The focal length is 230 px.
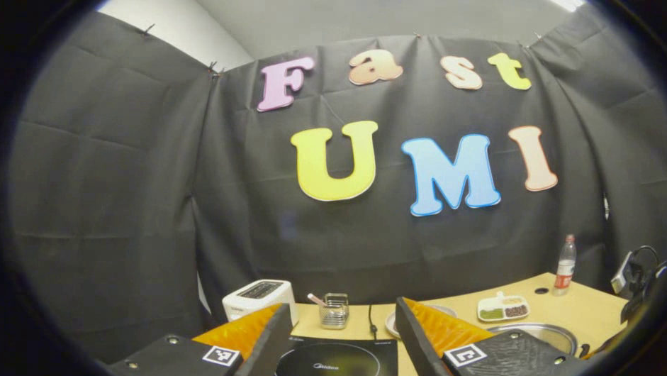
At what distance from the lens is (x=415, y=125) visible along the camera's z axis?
0.845 metres

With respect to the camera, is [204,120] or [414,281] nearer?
[414,281]

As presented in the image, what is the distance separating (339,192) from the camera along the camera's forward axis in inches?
33.39

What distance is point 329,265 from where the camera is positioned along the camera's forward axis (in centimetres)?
81.8

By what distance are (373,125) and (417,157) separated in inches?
8.85

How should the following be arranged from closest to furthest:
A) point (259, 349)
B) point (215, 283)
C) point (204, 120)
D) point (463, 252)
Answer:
point (259, 349) → point (463, 252) → point (215, 283) → point (204, 120)

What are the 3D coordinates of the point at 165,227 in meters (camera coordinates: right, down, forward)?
(-0.689, 0.177, 0.726)

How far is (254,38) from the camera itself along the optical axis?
6.547ft

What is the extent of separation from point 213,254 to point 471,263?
107.1 cm

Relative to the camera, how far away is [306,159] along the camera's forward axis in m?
0.894

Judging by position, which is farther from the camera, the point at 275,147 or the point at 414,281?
the point at 275,147

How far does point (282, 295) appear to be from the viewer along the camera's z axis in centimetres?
56.9

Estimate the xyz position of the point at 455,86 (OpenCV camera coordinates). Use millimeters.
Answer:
(556, -535, 840)

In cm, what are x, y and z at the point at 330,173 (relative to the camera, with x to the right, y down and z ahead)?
(-1.1, -6.4, 87.1)

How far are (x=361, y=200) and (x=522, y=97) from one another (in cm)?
101.7

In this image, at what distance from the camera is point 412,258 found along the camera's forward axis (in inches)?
29.98

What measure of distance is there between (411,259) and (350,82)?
35.33 inches

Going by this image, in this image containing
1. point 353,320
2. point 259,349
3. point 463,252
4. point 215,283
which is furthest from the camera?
point 215,283

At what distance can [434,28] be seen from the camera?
1.722m

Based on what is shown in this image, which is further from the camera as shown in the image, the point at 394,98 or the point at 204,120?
the point at 204,120

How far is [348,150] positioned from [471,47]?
1037 mm

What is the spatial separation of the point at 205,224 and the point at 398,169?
871 millimetres

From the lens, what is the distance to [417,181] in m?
0.806
